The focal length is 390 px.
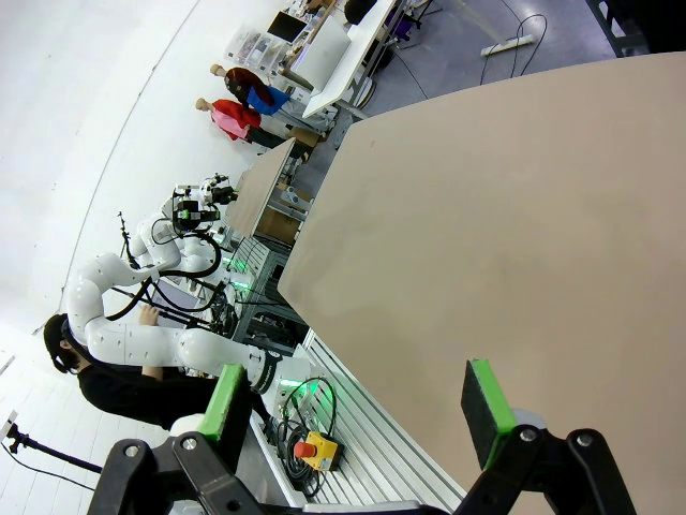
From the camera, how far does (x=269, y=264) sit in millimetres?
2123

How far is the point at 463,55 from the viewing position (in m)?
2.508

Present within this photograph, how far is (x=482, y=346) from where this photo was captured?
1.507ft

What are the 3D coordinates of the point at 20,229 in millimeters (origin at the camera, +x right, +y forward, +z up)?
(-4260, 3858, 464)

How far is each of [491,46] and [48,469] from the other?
14.644 ft

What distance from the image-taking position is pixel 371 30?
159.0cm

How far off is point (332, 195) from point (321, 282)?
292 mm

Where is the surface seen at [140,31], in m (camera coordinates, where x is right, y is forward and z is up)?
(-2.671, 3.988, 3.061)

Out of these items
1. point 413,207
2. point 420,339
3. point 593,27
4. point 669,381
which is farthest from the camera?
point 593,27

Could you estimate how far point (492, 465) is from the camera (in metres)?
0.094

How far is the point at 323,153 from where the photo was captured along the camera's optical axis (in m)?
5.028

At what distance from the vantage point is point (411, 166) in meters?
0.789

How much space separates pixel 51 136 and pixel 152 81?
1.535m

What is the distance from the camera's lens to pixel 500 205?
1.721ft

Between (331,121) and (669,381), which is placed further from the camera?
(331,121)

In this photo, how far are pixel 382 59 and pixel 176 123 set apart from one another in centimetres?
273.9

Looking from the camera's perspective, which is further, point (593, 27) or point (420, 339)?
point (593, 27)

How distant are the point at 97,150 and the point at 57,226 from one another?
1.130 meters

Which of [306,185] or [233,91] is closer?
[233,91]

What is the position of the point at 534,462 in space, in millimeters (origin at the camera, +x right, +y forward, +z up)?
(56, 94, -58)

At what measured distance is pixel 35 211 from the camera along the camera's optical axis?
12.890 ft

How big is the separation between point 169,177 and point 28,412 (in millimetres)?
3380

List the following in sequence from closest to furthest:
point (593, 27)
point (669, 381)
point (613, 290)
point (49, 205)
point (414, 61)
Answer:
point (669, 381)
point (613, 290)
point (593, 27)
point (414, 61)
point (49, 205)
